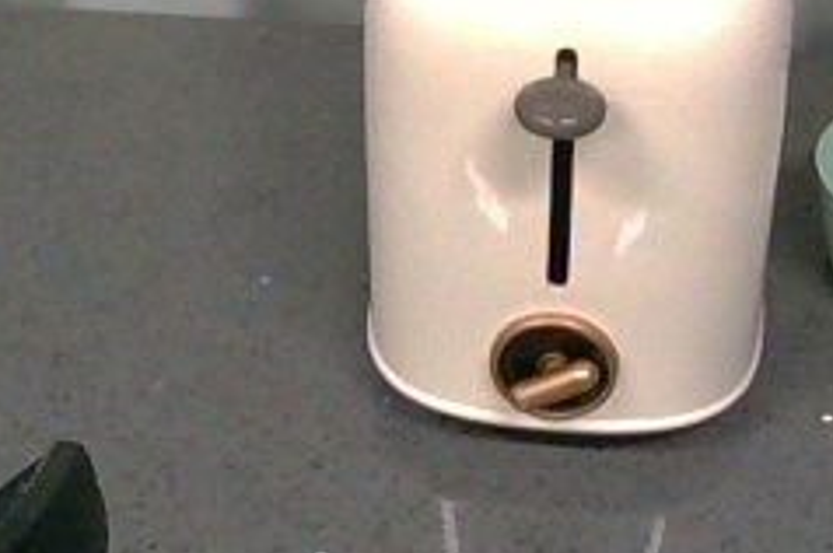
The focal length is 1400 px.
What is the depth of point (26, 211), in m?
0.580
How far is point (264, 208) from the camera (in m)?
0.586
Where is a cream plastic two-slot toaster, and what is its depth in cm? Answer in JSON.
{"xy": [575, 85], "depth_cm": 36.8}
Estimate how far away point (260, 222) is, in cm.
57.5
